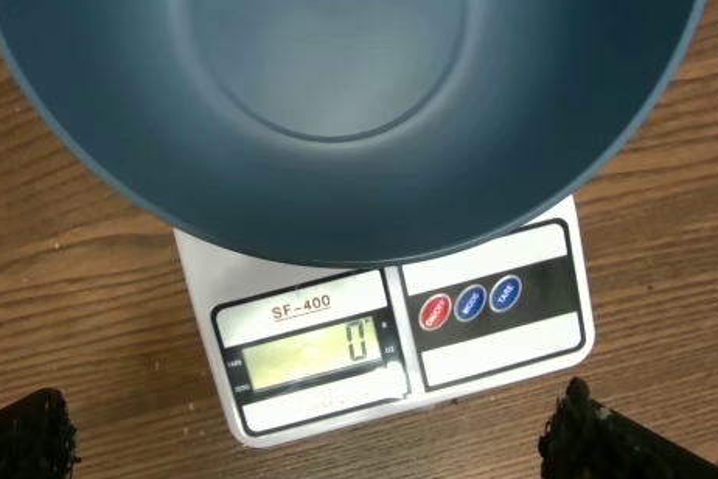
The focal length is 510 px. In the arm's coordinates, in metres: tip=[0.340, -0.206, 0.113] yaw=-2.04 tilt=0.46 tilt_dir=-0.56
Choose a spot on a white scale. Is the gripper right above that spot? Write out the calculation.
White scale: at (344, 347)
Going straight down, the gripper lands at: (306, 329)
Gap right in the picture ≈ 0.015 m
Gap up in the picture ≈ -0.007 m
Picture right, in the arm's axes = (cos(yaw), sin(yaw)) = (cos(-2.04), sin(-2.04)) = (-0.452, -0.892)
Picture up, in the arm's axes = (-sin(yaw), cos(yaw)) = (0.892, -0.452)
Move = gap right · picture right + gap up · picture up = 0.015 · (-0.452, -0.892) + (-0.007) · (0.892, -0.452) = (-0.013, -0.010) m
Target = tip + move = (0.340, -0.206) + (-0.013, -0.010) = (0.327, -0.216) m
Distance to move = √((-0.013)² + (-0.010)²) = 0.016 m
Lined up (within 0.02 m)? 0.016 < 0.02, so yes
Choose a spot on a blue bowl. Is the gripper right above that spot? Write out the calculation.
Blue bowl: at (344, 109)
Going straight down, the gripper lands at: (306, 329)
Gap right in the picture ≈ 0.013 m
Gap up in the picture ≈ 0.081 m
Picture right, in the arm's axes = (cos(yaw), sin(yaw)) = (cos(-2.04), sin(-2.04)) = (-0.452, -0.892)
Picture up, in the arm's axes = (-sin(yaw), cos(yaw)) = (0.892, -0.452)
Move = gap right · picture right + gap up · picture up = 0.013 · (-0.452, -0.892) + 0.081 · (0.892, -0.452) = (0.066, -0.048) m
Target = tip + move = (0.340, -0.206) + (0.066, -0.048) = (0.406, -0.254) m
Distance to move = √(0.066² + (-0.048)²) = 0.082 m
Lined up (within 0.02 m)? 0.082 ≥ 0.02, so no
